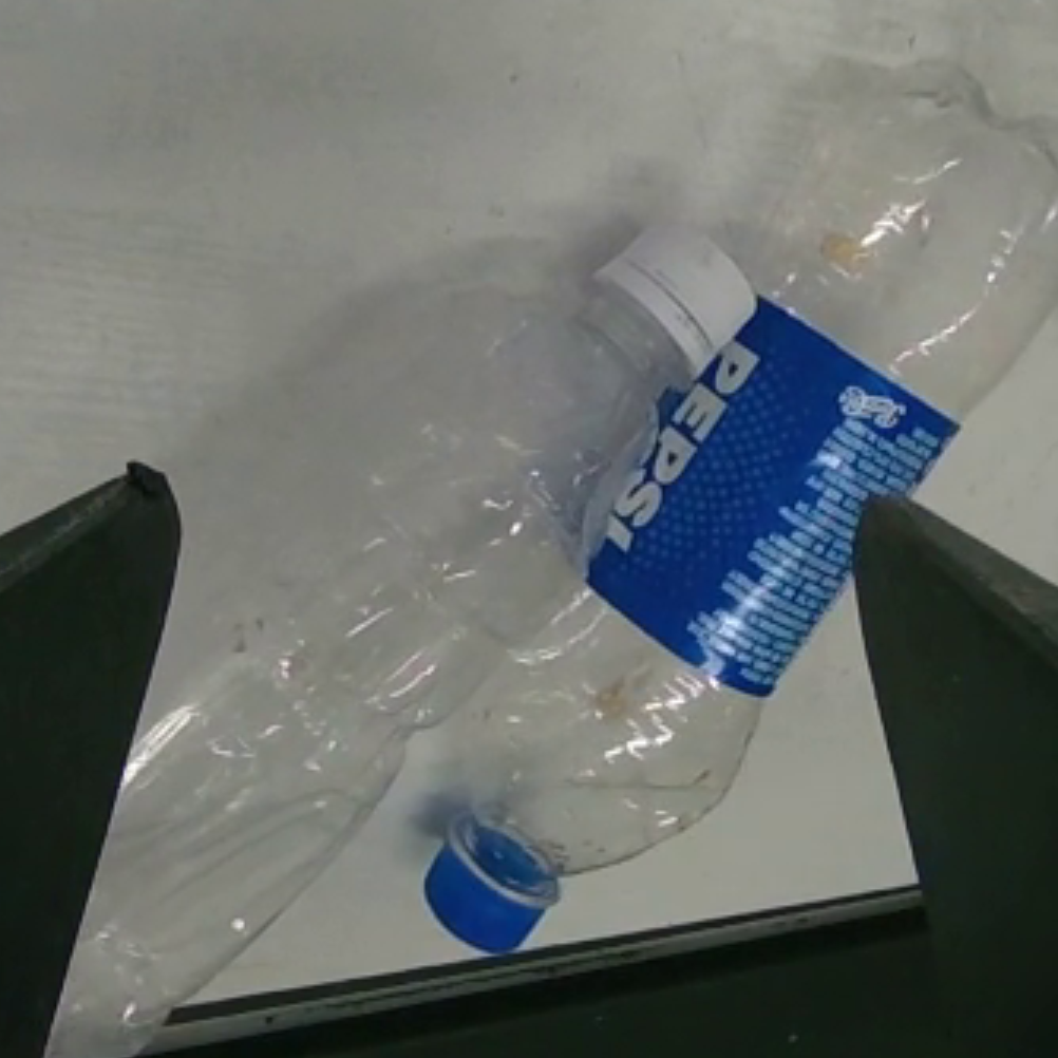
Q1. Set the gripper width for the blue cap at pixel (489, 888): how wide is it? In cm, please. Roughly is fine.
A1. 3 centimetres

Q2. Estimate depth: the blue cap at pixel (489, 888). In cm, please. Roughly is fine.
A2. 30 centimetres

